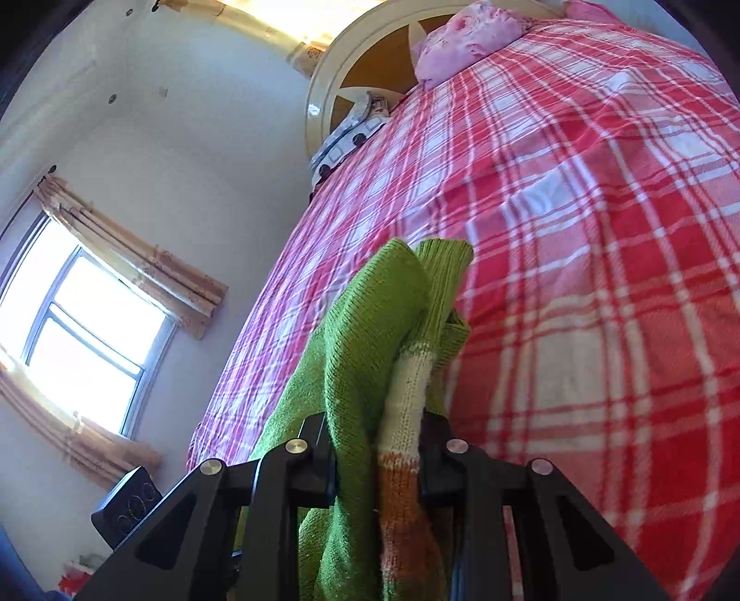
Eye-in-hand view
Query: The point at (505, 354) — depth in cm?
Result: 16.3 centimeters
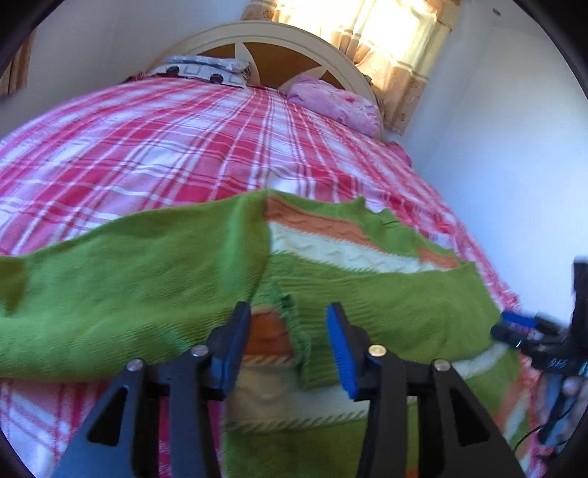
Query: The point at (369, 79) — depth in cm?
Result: 119.7 centimeters
